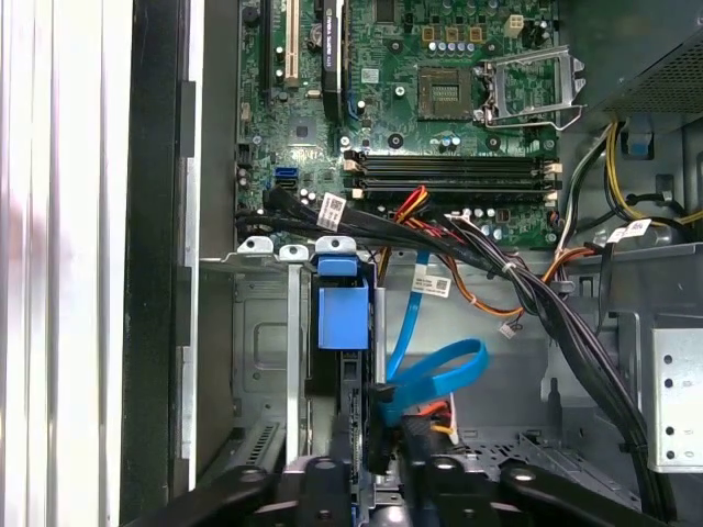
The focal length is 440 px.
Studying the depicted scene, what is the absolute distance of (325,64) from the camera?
0.866 ft

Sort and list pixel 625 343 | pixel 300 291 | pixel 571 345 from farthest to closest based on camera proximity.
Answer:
pixel 625 343 > pixel 571 345 > pixel 300 291

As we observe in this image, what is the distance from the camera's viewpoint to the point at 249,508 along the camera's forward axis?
3.90 inches

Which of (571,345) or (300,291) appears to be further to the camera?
(571,345)

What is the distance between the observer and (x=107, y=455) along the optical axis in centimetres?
33.7

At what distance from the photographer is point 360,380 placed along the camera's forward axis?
190 millimetres

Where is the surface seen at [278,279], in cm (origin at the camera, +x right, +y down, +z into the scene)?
(-5.4, 0.9, 33.8)

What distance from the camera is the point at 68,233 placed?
0.343 metres

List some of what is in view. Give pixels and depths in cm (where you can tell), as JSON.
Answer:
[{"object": "motherboard", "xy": [439, 99], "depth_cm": 33.3}, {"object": "black plug", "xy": [377, 414], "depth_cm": 17.0}, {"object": "blue disk wire", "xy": [431, 374]}]

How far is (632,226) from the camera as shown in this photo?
0.251 metres

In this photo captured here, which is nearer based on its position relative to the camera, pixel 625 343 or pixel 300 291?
pixel 300 291

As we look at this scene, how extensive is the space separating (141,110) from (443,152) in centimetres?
22.4

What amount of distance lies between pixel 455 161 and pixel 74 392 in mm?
344

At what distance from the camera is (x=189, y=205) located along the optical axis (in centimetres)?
17.6

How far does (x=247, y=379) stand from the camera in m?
0.335

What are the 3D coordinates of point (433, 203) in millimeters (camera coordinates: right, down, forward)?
(62, -47, 320)

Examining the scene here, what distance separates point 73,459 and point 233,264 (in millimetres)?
257

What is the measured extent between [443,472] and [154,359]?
11.4 cm
